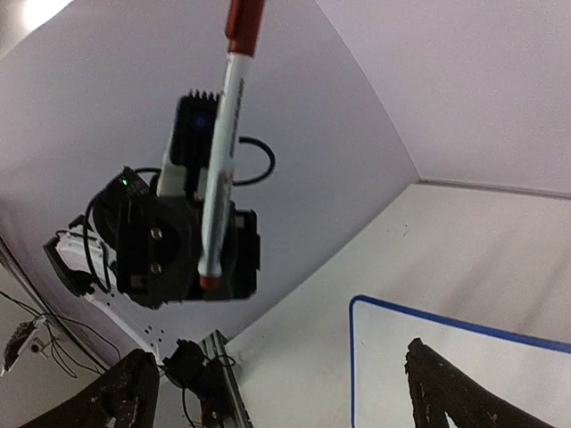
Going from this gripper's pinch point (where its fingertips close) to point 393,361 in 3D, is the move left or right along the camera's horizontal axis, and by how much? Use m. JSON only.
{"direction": "right", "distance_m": 0.112}

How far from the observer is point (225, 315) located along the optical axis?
2.478 feet

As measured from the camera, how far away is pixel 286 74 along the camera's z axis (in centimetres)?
72.2

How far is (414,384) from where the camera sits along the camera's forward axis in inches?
3.46

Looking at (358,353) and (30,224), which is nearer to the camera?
(358,353)

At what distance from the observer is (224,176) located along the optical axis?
0.388 ft

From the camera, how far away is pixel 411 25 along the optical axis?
0.534m

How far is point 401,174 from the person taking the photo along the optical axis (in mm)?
873

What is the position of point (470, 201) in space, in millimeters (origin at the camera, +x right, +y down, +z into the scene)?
(444, -30, 619)

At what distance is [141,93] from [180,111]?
21.15 inches

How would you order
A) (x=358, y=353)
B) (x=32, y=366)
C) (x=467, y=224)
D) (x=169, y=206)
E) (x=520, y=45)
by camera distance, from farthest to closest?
(x=32, y=366) > (x=467, y=224) > (x=520, y=45) > (x=358, y=353) > (x=169, y=206)

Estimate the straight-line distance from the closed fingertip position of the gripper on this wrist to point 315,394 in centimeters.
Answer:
44.3

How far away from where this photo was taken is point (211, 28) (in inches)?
25.39

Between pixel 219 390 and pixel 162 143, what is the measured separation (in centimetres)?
56.0

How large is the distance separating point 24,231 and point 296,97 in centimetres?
76.1

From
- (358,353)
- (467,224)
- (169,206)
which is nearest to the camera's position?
(169,206)

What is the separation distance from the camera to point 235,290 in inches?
8.16

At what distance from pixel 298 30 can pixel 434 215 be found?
586 millimetres

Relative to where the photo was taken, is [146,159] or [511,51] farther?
[146,159]

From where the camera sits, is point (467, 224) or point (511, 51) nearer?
point (511, 51)

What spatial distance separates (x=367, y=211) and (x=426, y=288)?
368mm

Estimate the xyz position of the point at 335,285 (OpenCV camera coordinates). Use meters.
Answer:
(0.129, 0.165, 0.694)

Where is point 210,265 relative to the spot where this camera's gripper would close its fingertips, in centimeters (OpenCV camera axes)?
(-3.2, -2.9, 3.6)

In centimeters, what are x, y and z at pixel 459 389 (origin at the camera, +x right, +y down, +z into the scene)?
(4.8, 4.6, 6.3)

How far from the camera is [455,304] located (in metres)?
0.436

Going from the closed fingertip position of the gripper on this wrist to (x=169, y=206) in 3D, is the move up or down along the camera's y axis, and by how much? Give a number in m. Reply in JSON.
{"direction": "up", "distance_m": 0.056}

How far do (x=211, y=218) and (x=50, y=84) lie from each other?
0.731m
